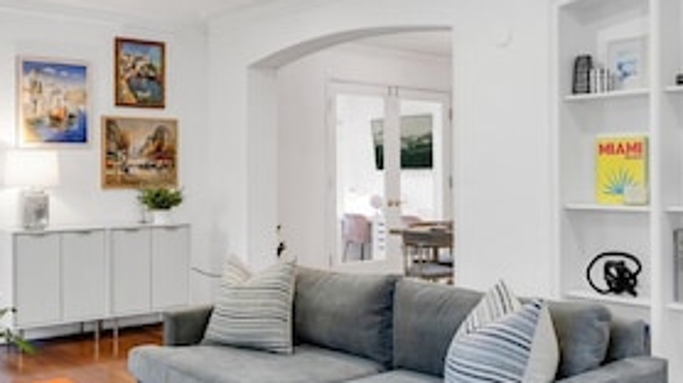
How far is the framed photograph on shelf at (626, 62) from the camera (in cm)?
410.2
